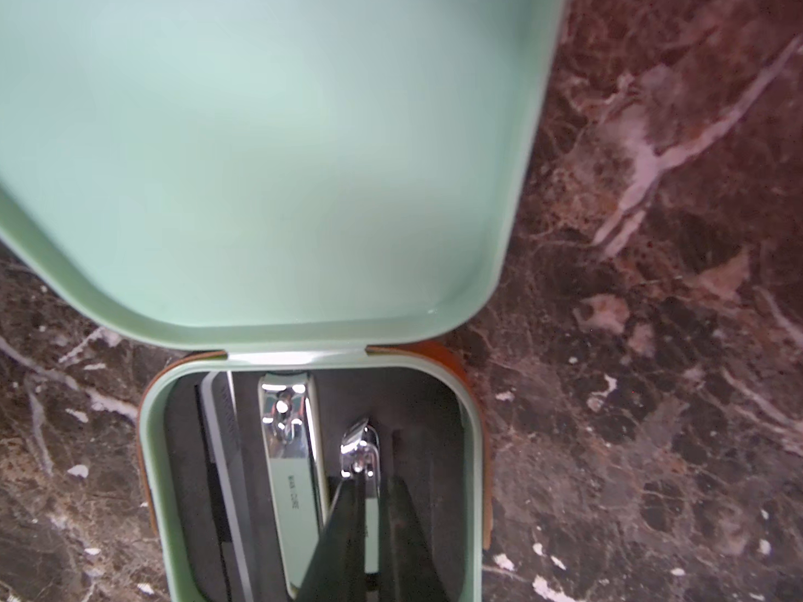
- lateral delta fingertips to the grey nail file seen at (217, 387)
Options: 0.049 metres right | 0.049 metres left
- 0.049 metres left
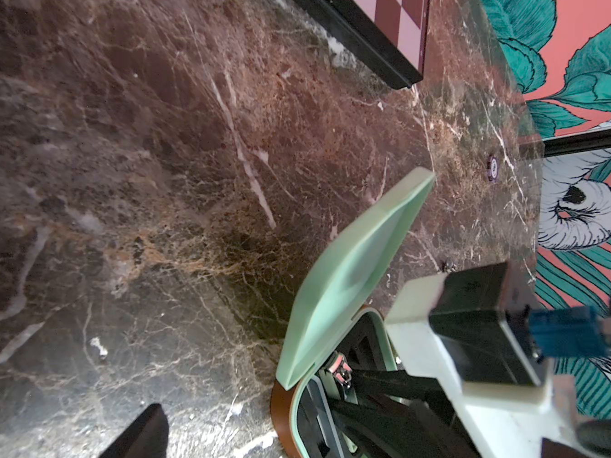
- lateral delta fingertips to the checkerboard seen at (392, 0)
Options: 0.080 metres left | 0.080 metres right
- 0.080 metres right
